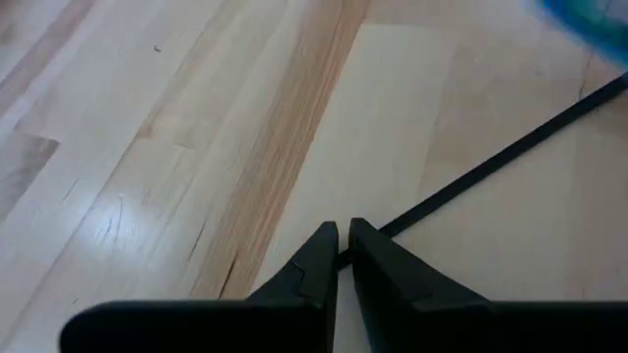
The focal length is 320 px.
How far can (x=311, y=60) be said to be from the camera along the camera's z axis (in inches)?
6.49

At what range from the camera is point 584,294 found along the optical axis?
10.1 centimetres

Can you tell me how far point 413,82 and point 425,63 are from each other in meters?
0.01

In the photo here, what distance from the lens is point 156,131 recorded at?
171 mm

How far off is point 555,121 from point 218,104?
15.3 centimetres

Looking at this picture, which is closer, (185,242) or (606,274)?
(606,274)

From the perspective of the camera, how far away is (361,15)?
0.17m

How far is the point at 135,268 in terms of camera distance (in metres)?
0.14

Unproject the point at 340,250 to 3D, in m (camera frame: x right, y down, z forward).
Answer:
(0.009, 0.027, 0.122)

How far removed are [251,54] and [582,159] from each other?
0.524 feet

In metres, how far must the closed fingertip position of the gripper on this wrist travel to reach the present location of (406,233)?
0.03

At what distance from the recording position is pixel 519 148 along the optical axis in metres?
0.12

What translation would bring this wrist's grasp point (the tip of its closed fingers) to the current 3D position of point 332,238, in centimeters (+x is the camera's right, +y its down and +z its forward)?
(-0.6, -0.2, -1.9)

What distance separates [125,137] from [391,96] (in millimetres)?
143

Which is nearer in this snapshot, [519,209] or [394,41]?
[519,209]

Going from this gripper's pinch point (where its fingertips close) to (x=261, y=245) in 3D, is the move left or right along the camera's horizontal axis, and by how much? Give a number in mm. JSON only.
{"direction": "left", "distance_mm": 33}

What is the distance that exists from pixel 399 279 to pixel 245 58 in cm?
15.2

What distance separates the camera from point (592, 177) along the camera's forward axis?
11.3 cm

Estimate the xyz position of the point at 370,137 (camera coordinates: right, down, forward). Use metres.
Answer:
(0.023, -0.018, 0.139)

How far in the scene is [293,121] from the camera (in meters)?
0.15

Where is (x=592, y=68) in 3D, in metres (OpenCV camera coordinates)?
(0.113, -0.046, 0.129)

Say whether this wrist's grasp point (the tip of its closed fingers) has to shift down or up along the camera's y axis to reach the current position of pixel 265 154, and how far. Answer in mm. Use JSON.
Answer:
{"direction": "up", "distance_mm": 31}

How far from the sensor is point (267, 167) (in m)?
0.14

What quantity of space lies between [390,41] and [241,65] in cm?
8.0

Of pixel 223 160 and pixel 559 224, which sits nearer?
pixel 559 224
